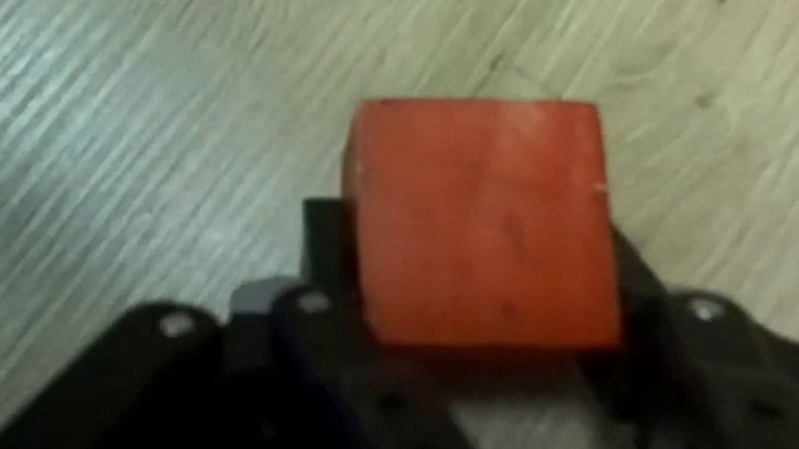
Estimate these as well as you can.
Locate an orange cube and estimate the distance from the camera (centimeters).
(488, 224), 14.1 cm
